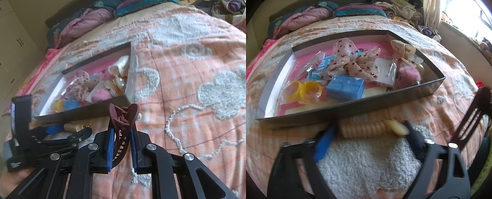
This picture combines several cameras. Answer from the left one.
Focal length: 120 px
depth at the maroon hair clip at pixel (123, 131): 4.2 inches
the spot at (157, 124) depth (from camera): 6.9 inches
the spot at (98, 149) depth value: 3.0 inches
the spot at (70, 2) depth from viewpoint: 62.4 inches
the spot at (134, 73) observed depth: 10.4 inches
